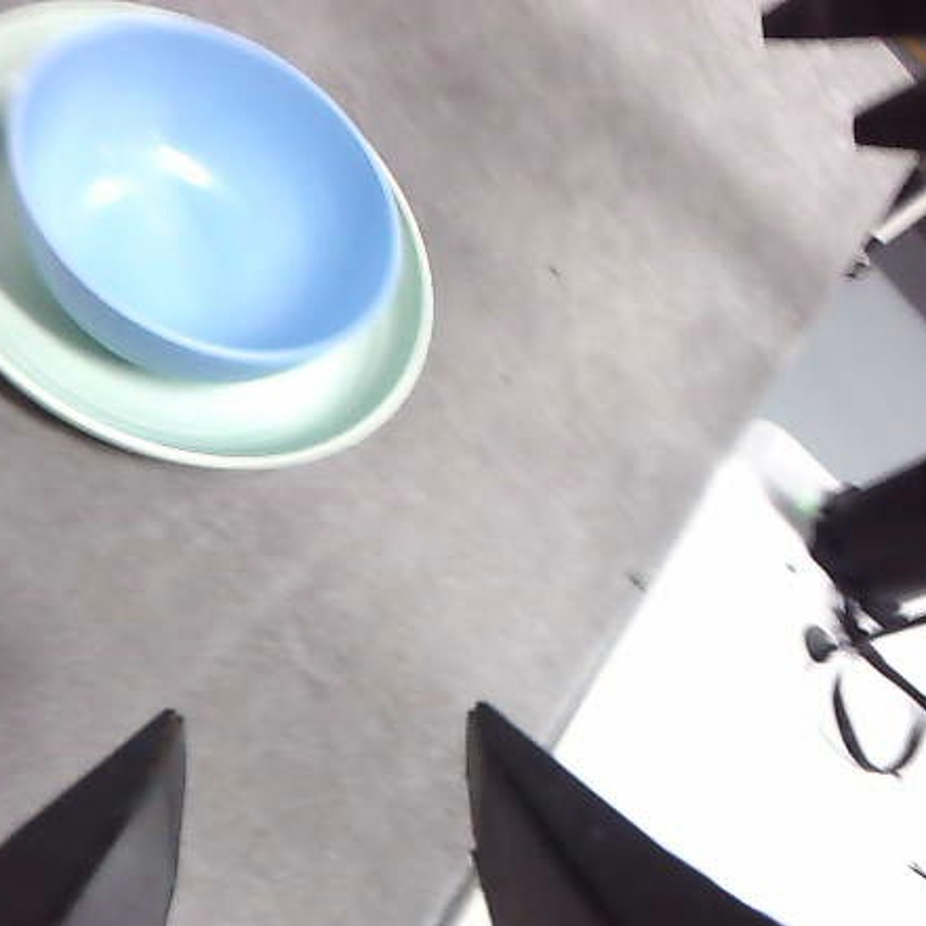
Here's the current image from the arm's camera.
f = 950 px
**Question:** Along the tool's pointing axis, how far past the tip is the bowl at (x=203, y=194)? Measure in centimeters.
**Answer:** roughly 30 cm

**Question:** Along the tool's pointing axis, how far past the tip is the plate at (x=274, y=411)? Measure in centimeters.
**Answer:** roughly 25 cm

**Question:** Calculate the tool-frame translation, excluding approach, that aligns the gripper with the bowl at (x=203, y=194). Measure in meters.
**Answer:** 0.05 m to the left, 0.05 m up

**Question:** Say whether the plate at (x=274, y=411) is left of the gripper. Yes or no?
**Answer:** yes

